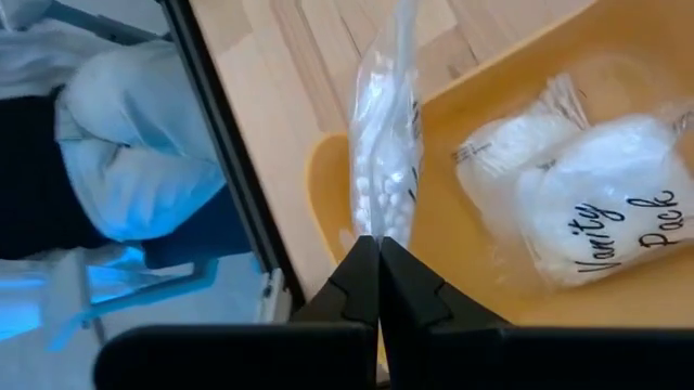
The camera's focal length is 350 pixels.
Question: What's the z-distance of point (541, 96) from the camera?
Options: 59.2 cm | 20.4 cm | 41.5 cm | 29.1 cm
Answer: 20.4 cm

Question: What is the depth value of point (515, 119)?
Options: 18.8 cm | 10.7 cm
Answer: 18.8 cm

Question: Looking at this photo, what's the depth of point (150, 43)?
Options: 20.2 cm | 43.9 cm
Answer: 43.9 cm

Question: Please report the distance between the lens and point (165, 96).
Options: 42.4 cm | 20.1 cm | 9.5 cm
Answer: 42.4 cm

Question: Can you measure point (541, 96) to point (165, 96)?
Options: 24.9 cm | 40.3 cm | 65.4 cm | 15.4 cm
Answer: 40.3 cm

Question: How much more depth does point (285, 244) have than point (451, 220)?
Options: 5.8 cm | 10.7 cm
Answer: 5.8 cm

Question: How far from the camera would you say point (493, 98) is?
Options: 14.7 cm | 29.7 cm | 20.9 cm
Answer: 20.9 cm

